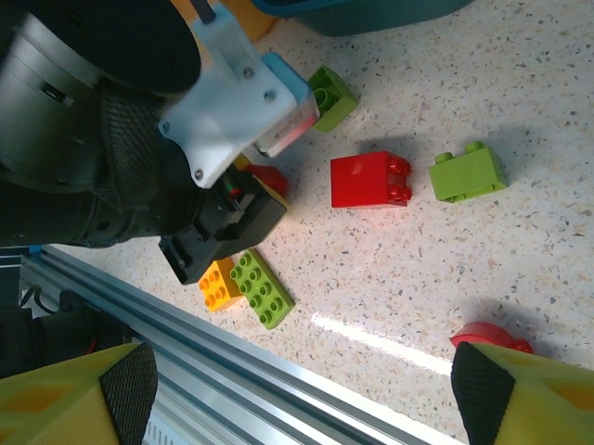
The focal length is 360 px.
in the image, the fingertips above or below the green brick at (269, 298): below
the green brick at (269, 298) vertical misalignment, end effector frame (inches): down: 4.4
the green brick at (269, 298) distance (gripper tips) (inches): 8.0
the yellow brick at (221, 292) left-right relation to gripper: left
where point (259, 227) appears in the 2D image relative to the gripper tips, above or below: above
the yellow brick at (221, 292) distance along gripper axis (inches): 7.3
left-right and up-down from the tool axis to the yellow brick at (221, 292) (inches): left: 2.7, down: 4.6
